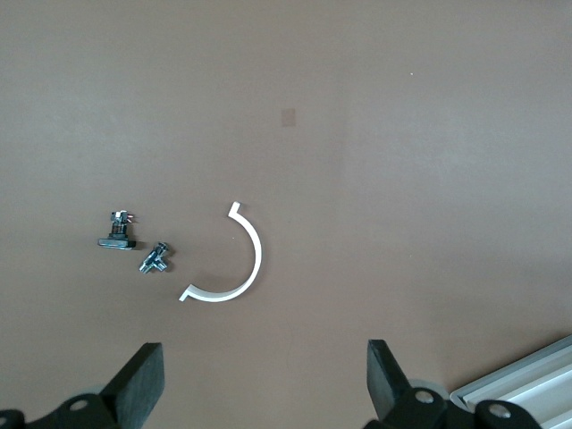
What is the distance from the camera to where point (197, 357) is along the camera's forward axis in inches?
24.43

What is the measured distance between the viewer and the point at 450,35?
55.6 centimetres

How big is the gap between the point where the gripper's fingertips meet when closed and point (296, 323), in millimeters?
464

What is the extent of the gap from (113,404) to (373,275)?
20.84 inches

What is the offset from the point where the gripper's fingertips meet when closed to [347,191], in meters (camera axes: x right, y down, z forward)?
(0.109, -0.107, 0.421)

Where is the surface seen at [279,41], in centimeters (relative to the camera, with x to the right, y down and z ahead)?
(-1.5, -28.8, 56.2)

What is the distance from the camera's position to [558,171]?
0.575 meters

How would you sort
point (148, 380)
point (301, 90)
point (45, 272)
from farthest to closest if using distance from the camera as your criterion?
point (45, 272)
point (301, 90)
point (148, 380)

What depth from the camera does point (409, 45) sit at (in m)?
0.559

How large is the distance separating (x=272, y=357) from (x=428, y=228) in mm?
356

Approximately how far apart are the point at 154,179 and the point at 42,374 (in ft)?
1.371

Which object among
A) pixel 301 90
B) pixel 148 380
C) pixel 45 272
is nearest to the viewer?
pixel 148 380

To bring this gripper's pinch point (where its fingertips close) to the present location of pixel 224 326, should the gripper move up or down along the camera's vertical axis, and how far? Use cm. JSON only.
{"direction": "down", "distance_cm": 13.0}

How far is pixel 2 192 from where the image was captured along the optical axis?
0.596 metres

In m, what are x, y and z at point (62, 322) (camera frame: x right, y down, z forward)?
(-0.409, 0.187, 0.619)

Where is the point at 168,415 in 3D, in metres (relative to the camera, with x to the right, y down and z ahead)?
(-0.222, 0.363, 0.633)

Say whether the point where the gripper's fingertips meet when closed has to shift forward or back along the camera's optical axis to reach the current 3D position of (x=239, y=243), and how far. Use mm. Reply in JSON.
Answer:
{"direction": "forward", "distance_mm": 434}

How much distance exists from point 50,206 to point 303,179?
0.442m

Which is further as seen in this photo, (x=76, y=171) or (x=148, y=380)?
(x=76, y=171)

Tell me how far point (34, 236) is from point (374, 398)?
0.671 meters

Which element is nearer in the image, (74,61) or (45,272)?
(74,61)

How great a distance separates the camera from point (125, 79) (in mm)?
573

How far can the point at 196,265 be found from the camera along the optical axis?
1.979 ft

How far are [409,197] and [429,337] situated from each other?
0.820 ft

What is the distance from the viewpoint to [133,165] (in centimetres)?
58.8

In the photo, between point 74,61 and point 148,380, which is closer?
point 148,380

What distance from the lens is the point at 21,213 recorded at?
60.0cm
